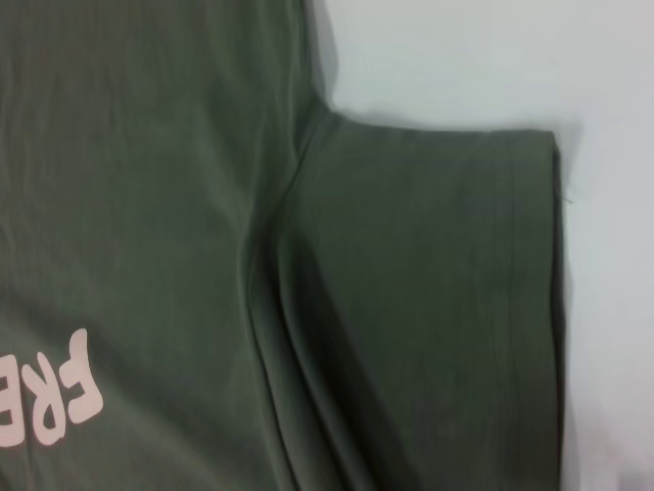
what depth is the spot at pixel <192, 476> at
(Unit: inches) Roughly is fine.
Approximately 11 inches
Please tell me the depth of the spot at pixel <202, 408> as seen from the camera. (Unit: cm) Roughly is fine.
Approximately 28 centimetres
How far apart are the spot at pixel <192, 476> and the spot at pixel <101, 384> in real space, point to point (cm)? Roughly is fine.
Approximately 8 centimetres
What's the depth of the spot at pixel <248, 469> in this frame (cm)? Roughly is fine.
Approximately 27 centimetres
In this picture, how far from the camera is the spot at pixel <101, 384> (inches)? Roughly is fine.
Approximately 13 inches
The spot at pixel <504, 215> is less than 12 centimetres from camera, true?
No
